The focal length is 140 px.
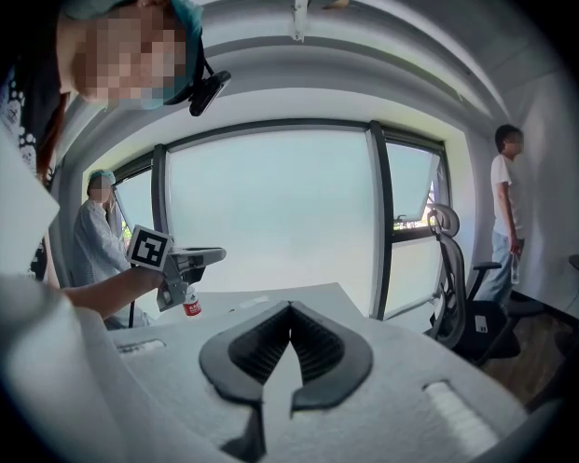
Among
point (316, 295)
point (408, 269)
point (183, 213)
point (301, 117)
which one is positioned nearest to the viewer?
point (316, 295)

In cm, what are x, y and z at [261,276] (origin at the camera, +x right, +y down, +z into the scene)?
(-20.4, 32.7, 99.1)

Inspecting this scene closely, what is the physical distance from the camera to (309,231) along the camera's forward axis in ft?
3.204

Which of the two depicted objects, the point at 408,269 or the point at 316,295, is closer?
the point at 316,295

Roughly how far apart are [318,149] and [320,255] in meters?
0.776

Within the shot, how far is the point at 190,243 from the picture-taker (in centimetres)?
93.8

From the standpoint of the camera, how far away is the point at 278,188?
3.065 ft

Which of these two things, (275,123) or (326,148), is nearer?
(275,123)

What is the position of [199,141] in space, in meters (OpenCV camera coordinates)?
(-0.664, -0.661, 0.822)

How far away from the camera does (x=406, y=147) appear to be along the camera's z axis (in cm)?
94.9

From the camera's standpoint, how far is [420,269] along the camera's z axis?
108.4 centimetres

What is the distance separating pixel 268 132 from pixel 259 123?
0.321ft

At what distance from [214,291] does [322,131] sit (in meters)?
1.474

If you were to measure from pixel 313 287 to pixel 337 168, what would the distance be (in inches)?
32.38

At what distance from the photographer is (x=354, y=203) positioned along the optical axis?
97.6 centimetres

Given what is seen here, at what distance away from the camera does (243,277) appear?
3.230ft

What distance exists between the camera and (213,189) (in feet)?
2.984

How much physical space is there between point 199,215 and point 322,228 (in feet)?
2.916

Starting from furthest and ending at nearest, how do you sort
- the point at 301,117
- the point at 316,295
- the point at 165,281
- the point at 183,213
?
1. the point at 183,213
2. the point at 301,117
3. the point at 316,295
4. the point at 165,281

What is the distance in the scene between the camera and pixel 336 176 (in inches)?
37.34

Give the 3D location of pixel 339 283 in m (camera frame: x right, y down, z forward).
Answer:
(0.395, 0.412, 1.034)

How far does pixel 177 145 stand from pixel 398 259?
2.022 m

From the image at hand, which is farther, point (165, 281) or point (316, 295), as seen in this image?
point (316, 295)
